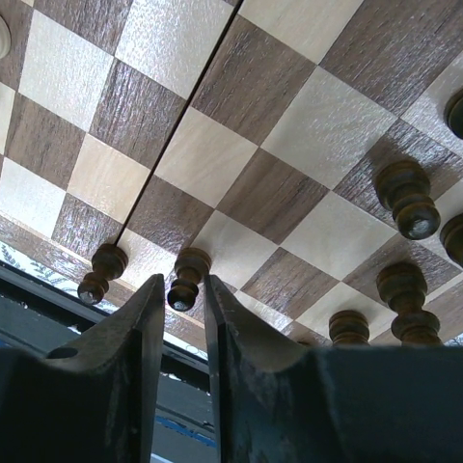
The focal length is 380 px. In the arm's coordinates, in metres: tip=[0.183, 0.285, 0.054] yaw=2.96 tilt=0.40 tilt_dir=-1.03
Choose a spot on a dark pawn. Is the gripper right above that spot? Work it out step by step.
Dark pawn: pixel (190, 270)
Going straight down, the gripper lands at: (181, 284)
Offset right in the image ≈ 0.001 m
Offset up in the image ≈ 0.000 m
Image right, in the arm's axes = (cos(yaw), sin(yaw)) = (cos(2.96), sin(2.96)) = (-0.984, 0.181)
Image up, in the arm's axes = (-sin(yaw), cos(yaw)) = (-0.181, -0.984)
Move = offset right × image right + offset up × image up = 0.001 × (-0.984, 0.181) + 0.000 × (-0.181, -0.984) = (-0.001, 0.000) m
New position = tip + move = (0.183, 0.285) + (-0.001, 0.000) = (0.182, 0.285) m
Length of the move = √((-0.001)² + 0.000²) = 0.001 m
Lined up (within 0.02 m)? 0.001 < 0.02, so yes
